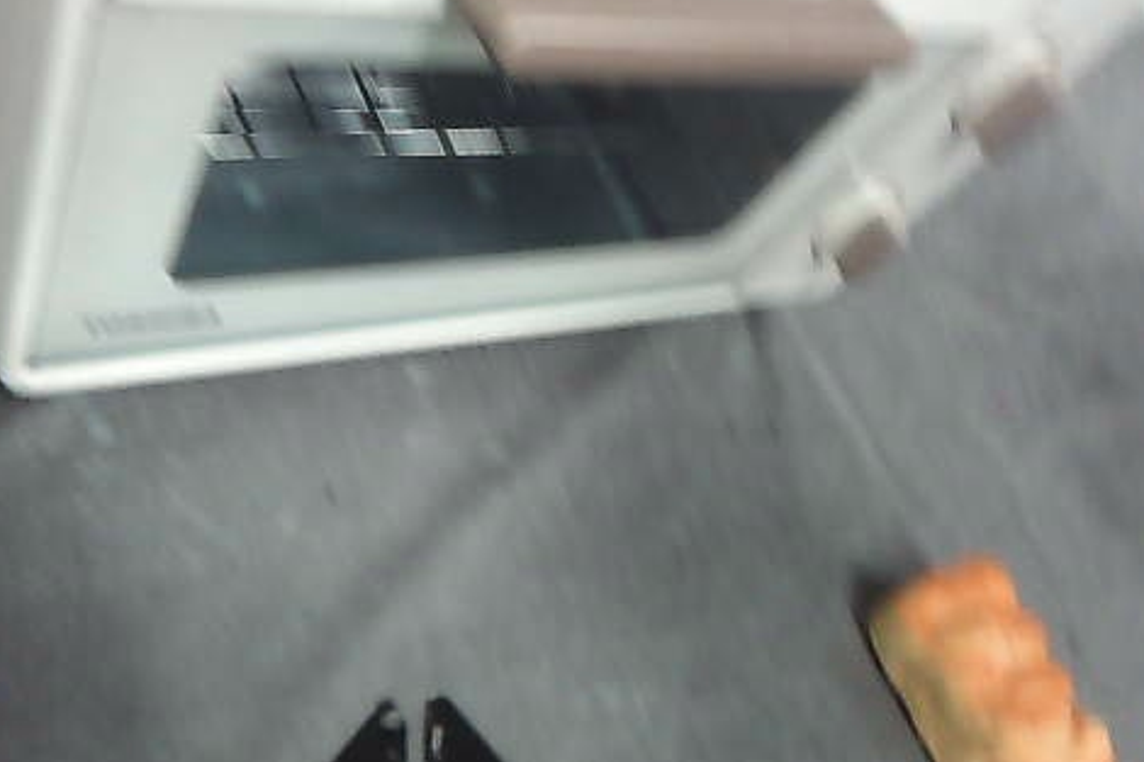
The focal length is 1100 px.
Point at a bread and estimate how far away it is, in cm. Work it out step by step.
Pixel: (1004, 699)
Opposite edges: (929, 754), (1066, 670)
Size in pixels = √((1066 - 929)² + (754 - 670)²) = 161 px
True size ≈ 5.8 cm
Depth = focal length · true size / size in pixels = 1100 · 5.8 / 161 = 39.6 cm
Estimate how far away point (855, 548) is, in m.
0.474
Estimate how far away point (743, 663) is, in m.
0.420
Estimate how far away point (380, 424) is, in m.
0.411
